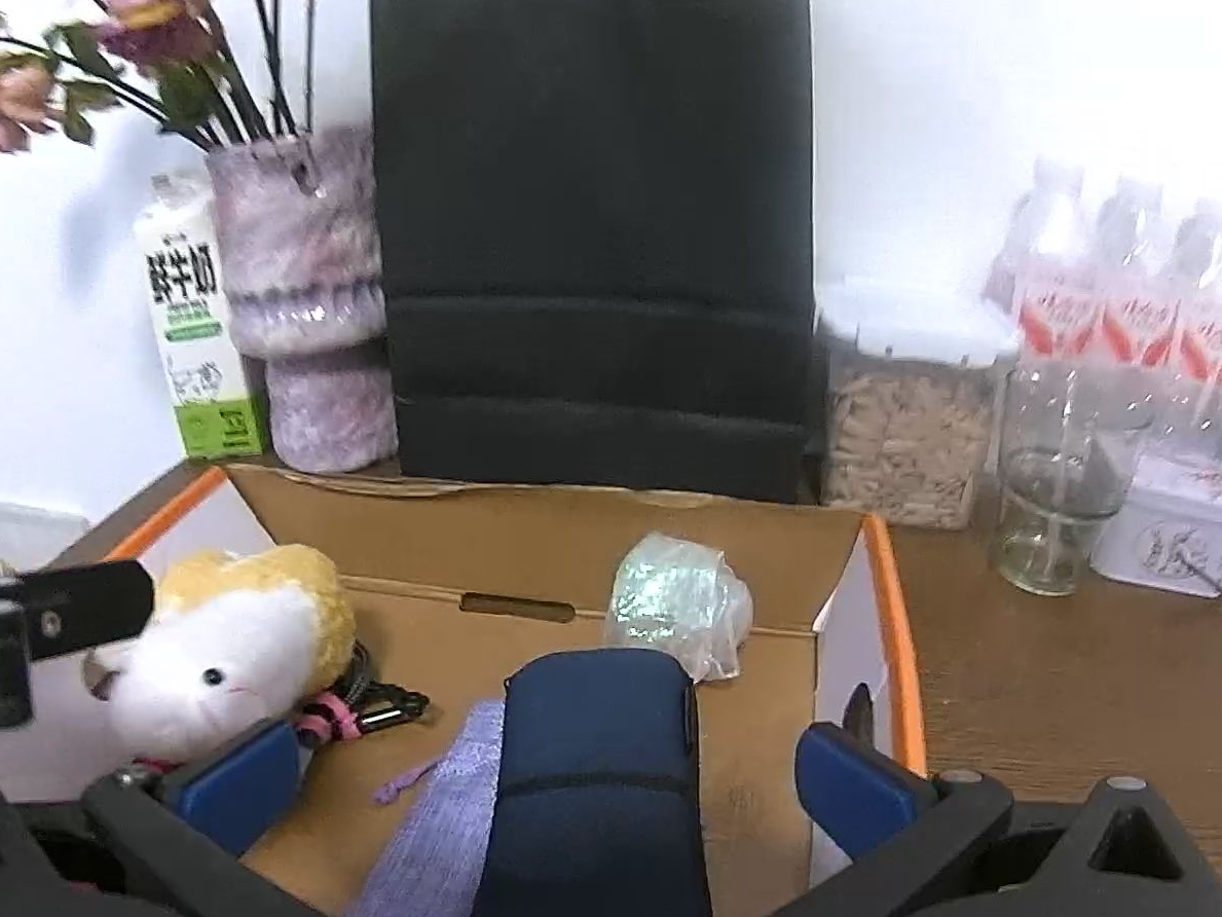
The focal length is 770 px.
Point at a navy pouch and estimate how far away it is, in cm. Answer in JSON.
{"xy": [596, 827], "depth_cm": 22.3}
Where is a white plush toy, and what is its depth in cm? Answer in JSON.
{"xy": [248, 636], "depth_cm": 24.8}
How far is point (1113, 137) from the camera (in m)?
0.336
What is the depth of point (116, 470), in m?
0.789
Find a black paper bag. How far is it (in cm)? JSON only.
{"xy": [596, 135], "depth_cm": 36.1}
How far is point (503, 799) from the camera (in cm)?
24.3
